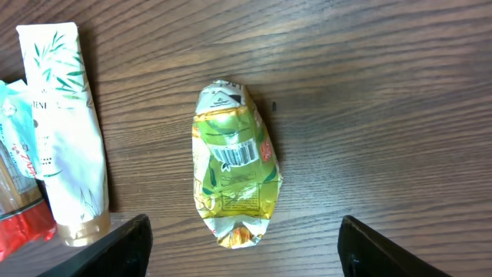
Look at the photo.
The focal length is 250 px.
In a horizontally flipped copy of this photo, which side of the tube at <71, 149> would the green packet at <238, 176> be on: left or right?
left
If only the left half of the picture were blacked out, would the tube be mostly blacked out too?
yes
